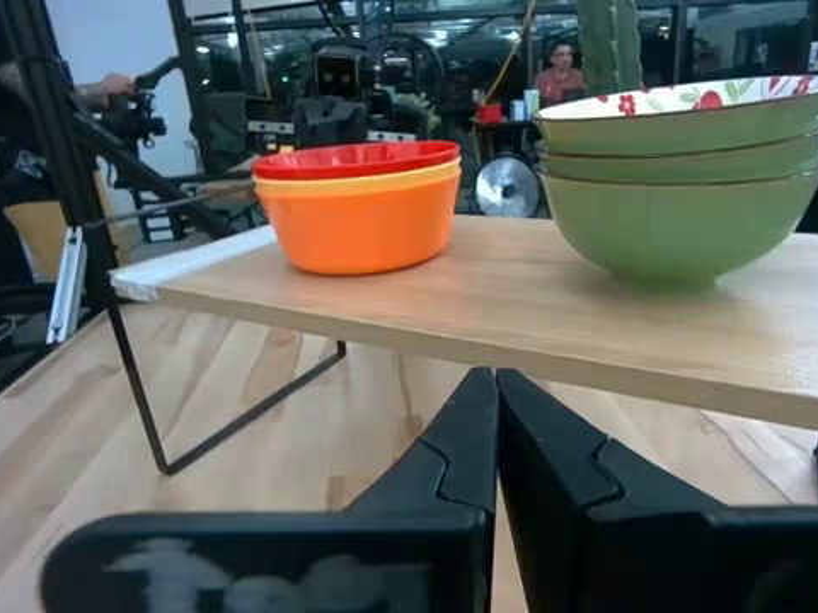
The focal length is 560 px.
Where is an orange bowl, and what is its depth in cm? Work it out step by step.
Location: (370, 230)
Edges: (274, 230), (453, 216)
Apparent size = sqrt((453 - 274)^2 + (230 - 216)^2) = 180 px
Physical size ≈ 9.7 cm
Distance from the camera = focal length * physical size / apparent size = 560 * 9.7 / 180 = 30.2 cm
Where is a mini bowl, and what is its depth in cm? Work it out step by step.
Location: (668, 235)
Edges: (561, 233), (797, 220)
Apparent size = sqrt((797 - 561)^2 + (233 - 220)^2) = 236 px
Physical size ≈ 8.7 cm
Distance from the camera = focal length * physical size / apparent size = 560 * 8.7 / 236 = 20.6 cm
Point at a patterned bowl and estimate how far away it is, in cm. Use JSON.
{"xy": [730, 113], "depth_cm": 17.8}
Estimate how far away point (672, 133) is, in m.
0.184
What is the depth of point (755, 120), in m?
0.179
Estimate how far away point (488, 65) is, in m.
4.115
